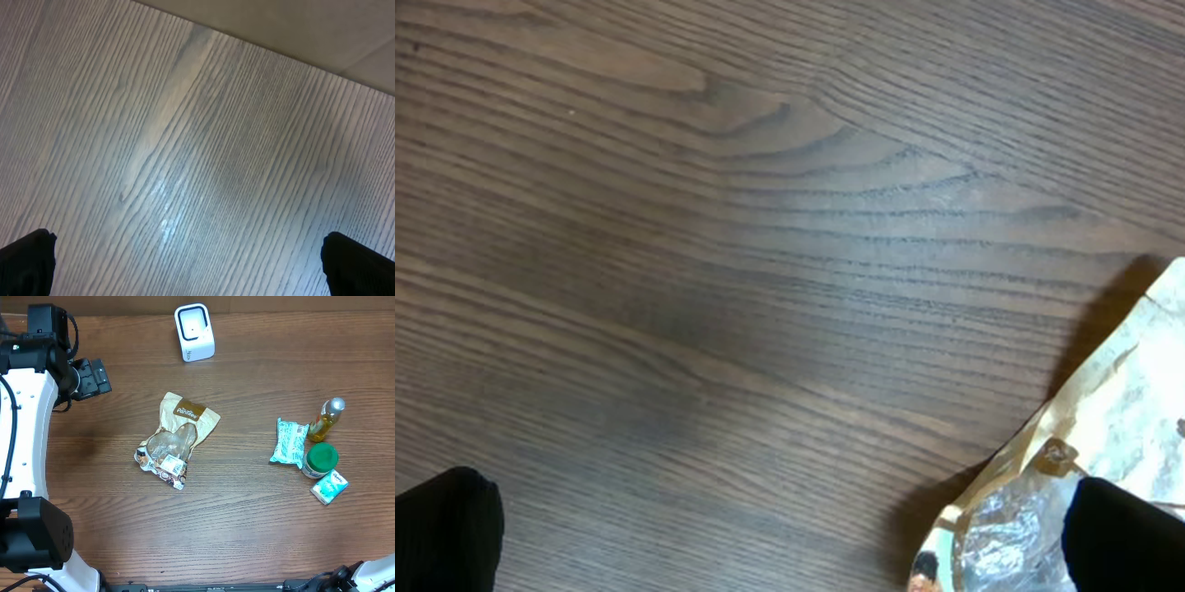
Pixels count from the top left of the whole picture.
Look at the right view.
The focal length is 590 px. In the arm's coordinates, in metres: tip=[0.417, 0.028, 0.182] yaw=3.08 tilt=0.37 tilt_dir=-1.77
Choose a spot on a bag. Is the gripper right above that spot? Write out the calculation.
Bag: at (1156, 429)
Where the gripper would land: (754, 327)
Gap right in the picture ~ 0.177 m
Gap up in the picture ~ -0.039 m
Picture right, in the arm's axes = (cos(yaw), sin(yaw)) = (cos(3.08), sin(3.08)) = (-0.998, 0.062)
Picture up, in the arm's axes = (-sin(yaw), cos(yaw)) = (-0.062, -0.998)
Move = gap right * picture right + gap up * picture up = 0.177 * (-0.998, 0.062) + (-0.039) * (-0.062, -0.998) = (-0.174, 0.050) m
Target = tip + move = (0.417, 0.028) + (-0.174, 0.050) = (0.243, 0.078) m
Distance to move = sqrt((-0.174)**2 + 0.050**2) = 0.181 m
Lined up (within 0.02 m)? 0.181 >= 0.02, so no
